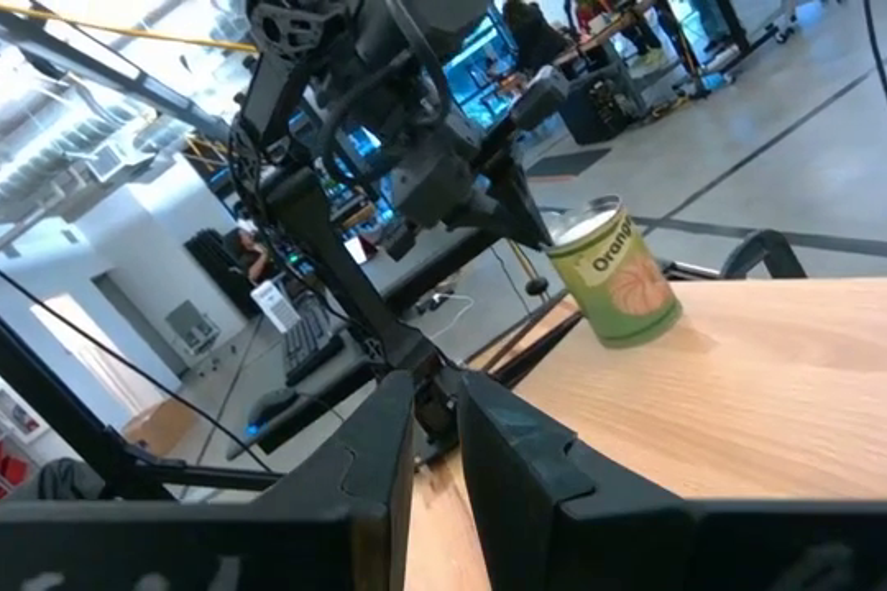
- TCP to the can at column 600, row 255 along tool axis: 29.7 centimetres
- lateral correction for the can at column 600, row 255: Right
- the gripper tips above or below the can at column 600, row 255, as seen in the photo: Below
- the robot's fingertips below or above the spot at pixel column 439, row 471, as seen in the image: Above
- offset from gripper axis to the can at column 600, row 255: Right: 15.0 centimetres / down: 5.6 centimetres
